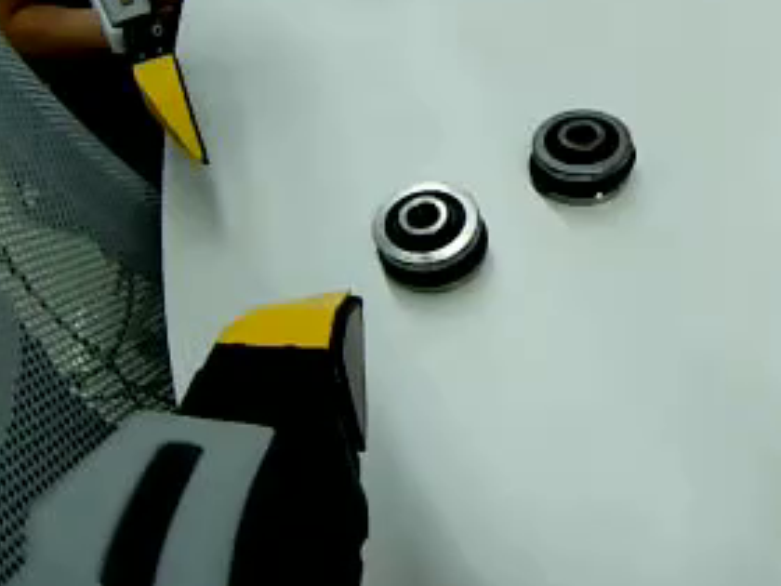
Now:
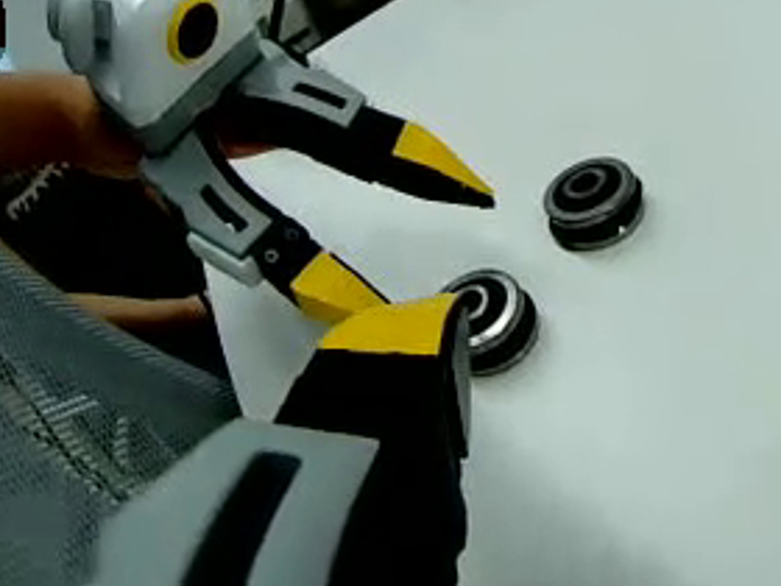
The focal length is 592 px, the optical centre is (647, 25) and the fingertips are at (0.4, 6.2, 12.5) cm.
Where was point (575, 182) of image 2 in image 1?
[571, 131]
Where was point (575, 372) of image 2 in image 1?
[518, 315]
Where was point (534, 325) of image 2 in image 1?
[484, 257]
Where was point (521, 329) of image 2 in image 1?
[472, 257]
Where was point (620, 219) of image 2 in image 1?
[603, 184]
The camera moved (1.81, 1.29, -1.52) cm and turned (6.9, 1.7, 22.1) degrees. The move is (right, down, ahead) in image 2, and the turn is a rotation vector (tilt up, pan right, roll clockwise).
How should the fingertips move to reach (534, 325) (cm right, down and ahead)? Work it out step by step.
Match in image 1: (484, 257)
Lens distortion: too large to triangulate
Depth by eye ≈ 20.0 cm
Right of the camera ≈ -4.3 cm
Down from the camera ≈ 11.3 cm
Offset = (right, down, depth) − fingertips = (-4.3, 11.3, 20.0) − (0.4, 6.2, 12.5) = (-4.7, 5.1, 7.5) cm
Is that point where the fingertips would close? no
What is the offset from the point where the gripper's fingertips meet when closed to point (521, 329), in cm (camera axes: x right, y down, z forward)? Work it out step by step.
Match in image 1: (472, 257)
Lens distortion: too large to triangulate
Depth by eye ≈ 19.2 cm
Right of the camera ≈ -4.6 cm
Down from the camera ≈ 11.0 cm
Offset = (right, down, depth) − fingertips = (-4.6, 11.0, 19.2) − (0.4, 6.2, 12.5) = (-5.0, 4.8, 6.7) cm
Is that point where the fingertips would close? no
